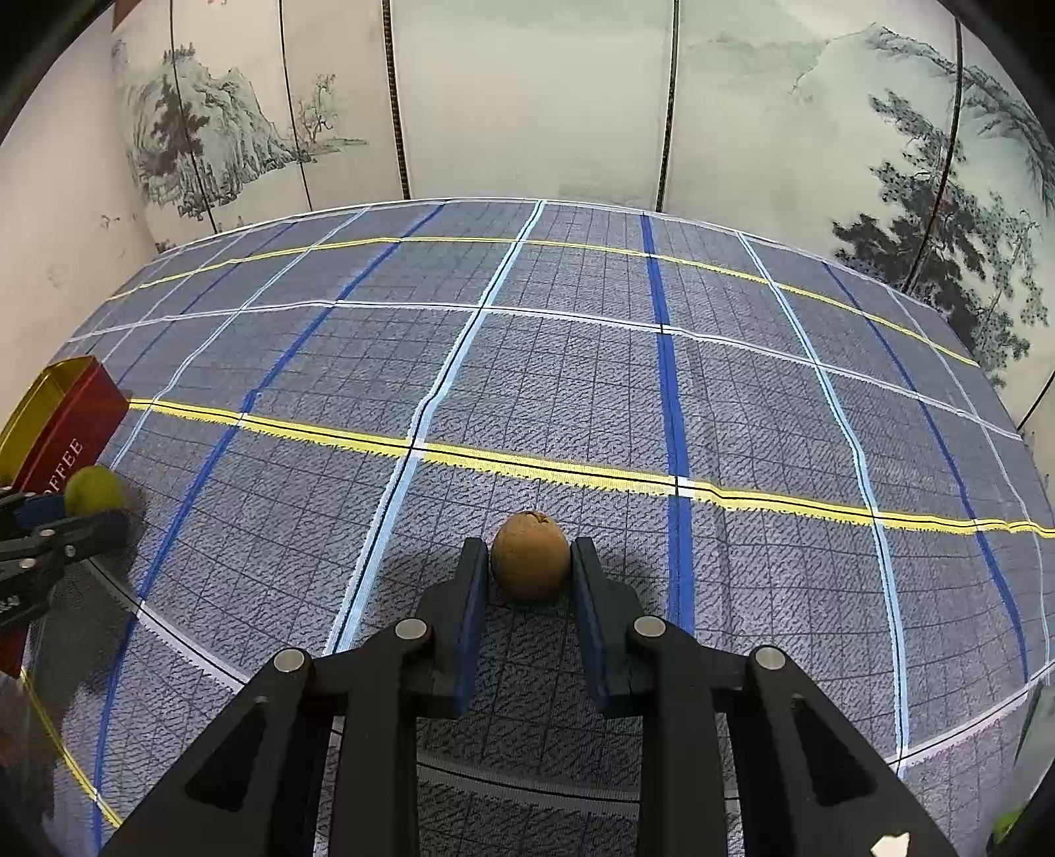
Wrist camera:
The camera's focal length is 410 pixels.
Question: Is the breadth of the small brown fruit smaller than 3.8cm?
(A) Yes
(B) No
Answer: A

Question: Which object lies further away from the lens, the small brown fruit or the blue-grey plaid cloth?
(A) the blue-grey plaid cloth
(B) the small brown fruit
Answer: A

